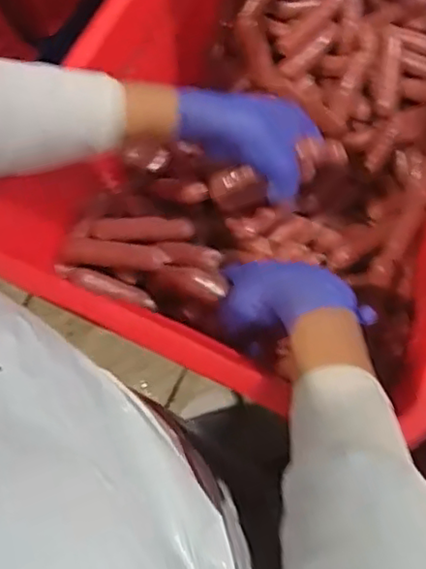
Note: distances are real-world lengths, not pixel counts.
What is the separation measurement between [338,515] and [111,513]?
11.2 cm

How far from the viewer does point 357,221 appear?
62.2 centimetres

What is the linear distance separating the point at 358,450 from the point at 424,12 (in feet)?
1.62

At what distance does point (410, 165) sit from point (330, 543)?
422 millimetres

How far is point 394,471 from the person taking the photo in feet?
0.97

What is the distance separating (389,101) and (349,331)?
33.4 centimetres

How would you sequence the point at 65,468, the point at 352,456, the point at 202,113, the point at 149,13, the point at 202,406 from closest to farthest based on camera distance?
the point at 65,468, the point at 352,456, the point at 202,113, the point at 149,13, the point at 202,406

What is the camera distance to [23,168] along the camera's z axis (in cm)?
43.1

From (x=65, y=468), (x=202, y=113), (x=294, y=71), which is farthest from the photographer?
(x=294, y=71)

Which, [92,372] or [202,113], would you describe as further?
[202,113]

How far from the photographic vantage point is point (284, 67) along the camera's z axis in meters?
0.64

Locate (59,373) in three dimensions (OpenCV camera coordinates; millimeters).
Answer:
(-58, 32, 256)

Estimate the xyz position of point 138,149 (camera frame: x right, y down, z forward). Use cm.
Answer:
(-7.0, -13.1, 58.9)

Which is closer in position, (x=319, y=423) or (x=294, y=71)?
(x=319, y=423)

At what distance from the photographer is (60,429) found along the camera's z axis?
23.1 centimetres

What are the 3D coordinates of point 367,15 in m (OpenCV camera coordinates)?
(0.171, -0.298, 0.634)

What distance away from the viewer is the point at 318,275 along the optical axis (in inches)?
17.07

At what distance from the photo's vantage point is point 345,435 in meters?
0.32

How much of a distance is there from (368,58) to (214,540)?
500mm

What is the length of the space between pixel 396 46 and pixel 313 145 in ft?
0.65

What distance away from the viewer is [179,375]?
1411mm

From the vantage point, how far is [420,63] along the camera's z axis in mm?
605

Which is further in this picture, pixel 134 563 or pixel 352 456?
pixel 352 456
